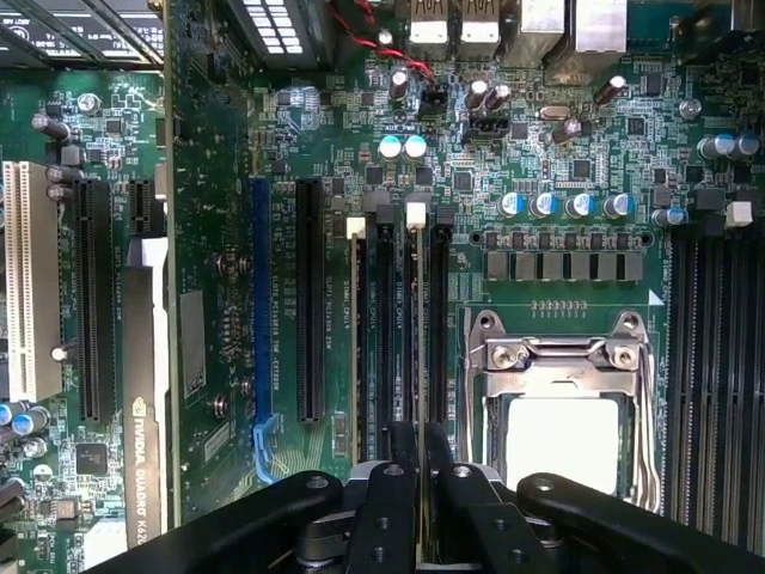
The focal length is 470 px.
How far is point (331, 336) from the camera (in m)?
0.18
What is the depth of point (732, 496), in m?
0.18
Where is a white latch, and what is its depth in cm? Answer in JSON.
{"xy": [354, 229], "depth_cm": 16.0}
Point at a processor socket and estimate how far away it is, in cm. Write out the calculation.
Pixel: (563, 420)
Opposite edges: (458, 410), (655, 410)
Size in the image = 655 − 458 = 197 px
Real size ≈ 7.6 cm
Distance from the camera = focal length × real size ÷ size in the image = 470 × 7.6 ÷ 197 = 18.1 cm
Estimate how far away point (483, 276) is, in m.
0.18
